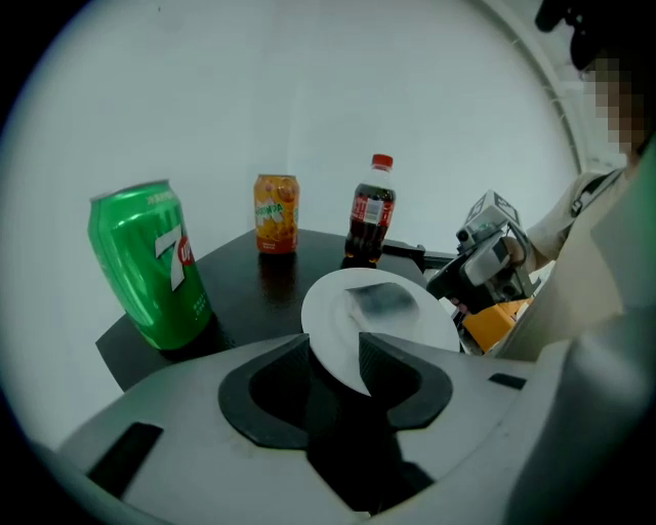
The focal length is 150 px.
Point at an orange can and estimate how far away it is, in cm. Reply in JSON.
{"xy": [277, 192], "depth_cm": 18.2}
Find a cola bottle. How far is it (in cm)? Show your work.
Location: (374, 199)
Endpoints: (352, 203), (392, 211)
Size in the image = √((392 - 352)² + (211 - 203)²) = 41 px
Actual size ≈ 5.5 cm
Depth = focal length · actual size / size in the image = 150 · 5.5 / 41 = 20.1 cm
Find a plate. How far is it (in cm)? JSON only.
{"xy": [333, 330], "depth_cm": 12.7}
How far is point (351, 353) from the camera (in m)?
0.12
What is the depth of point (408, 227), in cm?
63.7
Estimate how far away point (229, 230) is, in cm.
36.2
